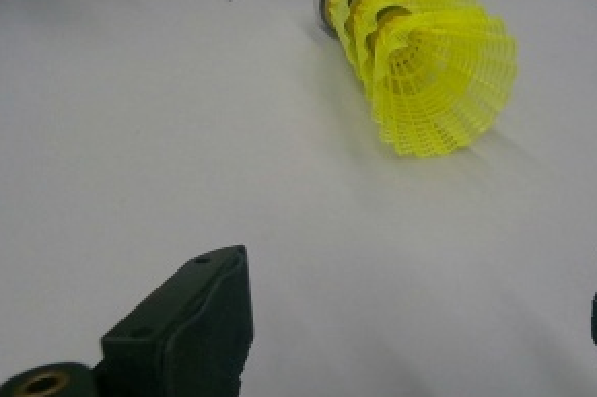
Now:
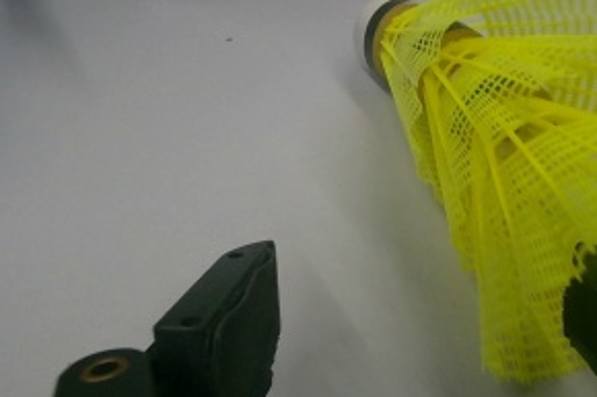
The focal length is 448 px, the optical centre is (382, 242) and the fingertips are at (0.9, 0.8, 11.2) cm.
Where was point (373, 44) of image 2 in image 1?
[327, 2]
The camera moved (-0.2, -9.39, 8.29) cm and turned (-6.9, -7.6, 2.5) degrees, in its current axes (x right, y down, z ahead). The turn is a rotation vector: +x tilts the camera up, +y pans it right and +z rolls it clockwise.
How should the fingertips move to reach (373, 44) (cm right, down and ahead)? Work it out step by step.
In image 1: (327, 2)
Lens distortion: small
With the camera's turn undone = (327, 2) rotated by (6.9, 7.6, -2.5) degrees = (373, -68)
Parallax in y = -68 − 44 = -112 px
Pixels from centre = -68 − 242 = -310 px
Depth = (focal length × move down − pixels from centre × move ahead) / parallax = (448 × (-9.39) − (-310) × 8.29) / (-112) = (-4206.72 − (-2569.9)) / (-112) = -1636.82 / (-112) = 14.6 cm
Right of the camera = (x − centre x) × depth / focal length = (373 − 382) × 14.6 / 448 = -0.3 cm
Down from the camera = (y − centre y) × depth / focal length = (44 − 242) × 14.6 / 448 = -6.5 cm
From the fingertips = (right, down, depth) − fingertips = (-0.3, -6.5, 14.6) − (0.9, 0.8, 11.2) = (-1.2, -7.3, 3.4) cm
Between the fingers? no
